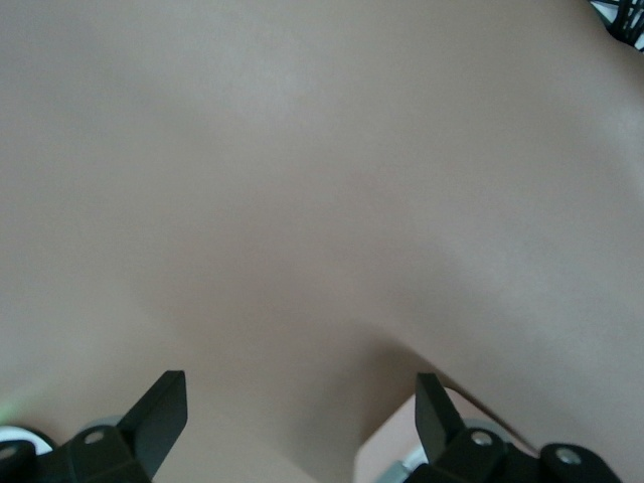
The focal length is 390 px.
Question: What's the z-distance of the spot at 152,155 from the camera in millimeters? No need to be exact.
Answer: About 509mm.

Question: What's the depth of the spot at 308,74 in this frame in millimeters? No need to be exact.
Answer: About 480mm.

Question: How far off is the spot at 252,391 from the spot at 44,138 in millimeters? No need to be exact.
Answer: About 447mm.

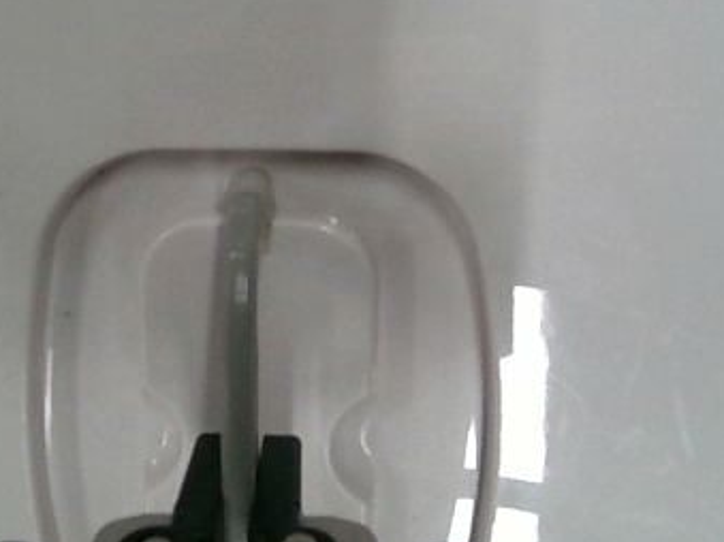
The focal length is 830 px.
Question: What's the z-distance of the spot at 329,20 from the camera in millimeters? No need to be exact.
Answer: About 158mm.

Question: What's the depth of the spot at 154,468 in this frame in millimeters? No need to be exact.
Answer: About 180mm.

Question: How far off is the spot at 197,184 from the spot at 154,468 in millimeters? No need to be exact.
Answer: About 63mm.

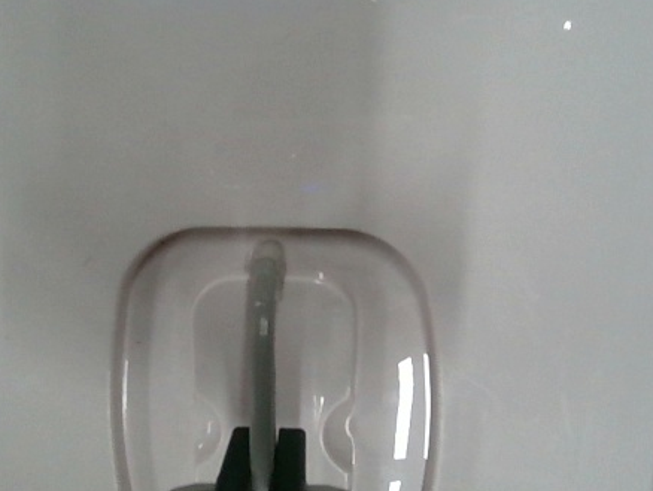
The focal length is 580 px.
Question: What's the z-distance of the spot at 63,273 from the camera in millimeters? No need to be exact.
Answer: About 179mm.

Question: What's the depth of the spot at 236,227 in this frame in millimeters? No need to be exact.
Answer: About 178mm.

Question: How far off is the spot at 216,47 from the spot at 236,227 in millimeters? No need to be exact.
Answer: About 53mm.

